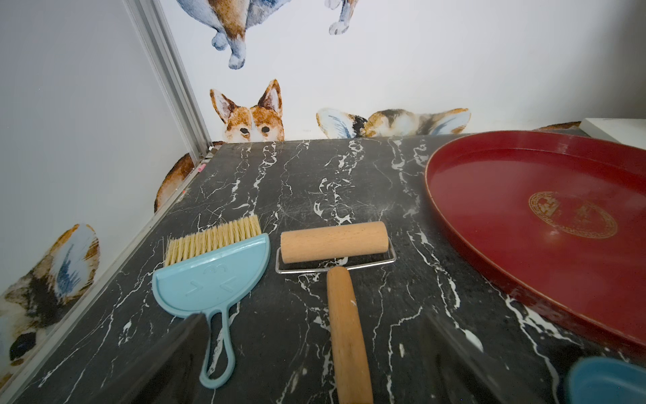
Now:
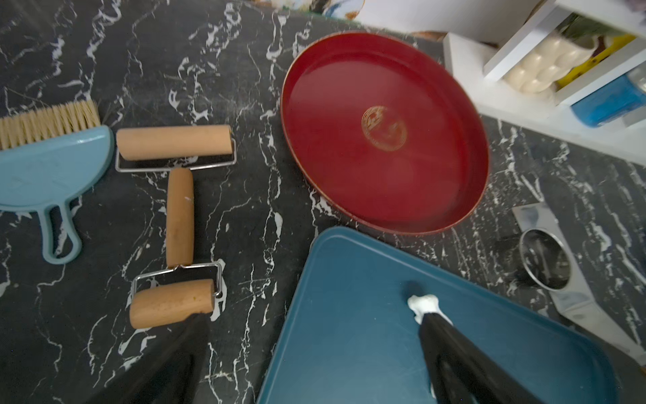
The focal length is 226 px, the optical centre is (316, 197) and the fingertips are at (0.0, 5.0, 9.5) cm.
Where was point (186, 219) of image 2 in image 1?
[357, 331]
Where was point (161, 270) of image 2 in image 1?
out of view
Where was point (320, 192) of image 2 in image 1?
[534, 294]
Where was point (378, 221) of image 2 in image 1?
out of view
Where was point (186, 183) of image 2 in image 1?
[348, 285]
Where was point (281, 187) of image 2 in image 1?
[458, 293]
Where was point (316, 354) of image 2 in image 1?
out of view
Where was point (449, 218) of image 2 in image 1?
out of view
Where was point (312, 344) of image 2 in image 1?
out of view
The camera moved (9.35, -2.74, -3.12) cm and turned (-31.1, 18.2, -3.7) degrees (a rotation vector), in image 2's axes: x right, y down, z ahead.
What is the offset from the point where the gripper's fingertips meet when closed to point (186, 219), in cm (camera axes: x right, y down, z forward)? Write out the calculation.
Match in image 1: (357, 331)
Lens distortion: small
Corrected for the turn = (357, 331) rotated by (31.1, -18.2, 3.7) degrees = (278, 194)
Parallax in x = 278 - 186 = 92 px
Pixels from centre = 278 - 316 = -38 px
Depth = (focal length · move right - pixels from centre · move ahead) / parallax = (226 · 9.35 - (-38) · (-3.12)) / 92 = (2113.1 - 118.56) / 92 = 1994.54 / 92 = 21.7 cm
Right of the camera = (x - centre x) · depth / focal length = (186 - 316) · 21.7 / 226 = -12.5 cm
Down from the camera = (y - centre y) · depth / focal length = (219 - 197) · 21.7 / 226 = 2.1 cm
From the fingertips = (right, down, depth) - fingertips = (-12.5, 2.1, 21.7) - (0.0, 5.0, 9.5) = (-12.5, -2.9, 12.2) cm
Between the fingers? no
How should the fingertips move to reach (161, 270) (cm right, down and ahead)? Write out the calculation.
Match in image 1: out of view, so can't triangulate
Depth by eye ≈ 20.5 cm
Right of the camera ≈ -14.0 cm
Down from the camera ≈ 6.2 cm
From the fingertips = (right, down, depth) - fingertips = (-14.0, 6.2, 20.5) - (0.0, 5.0, 9.5) = (-14.0, 1.2, 11.0) cm
Between the fingers? no
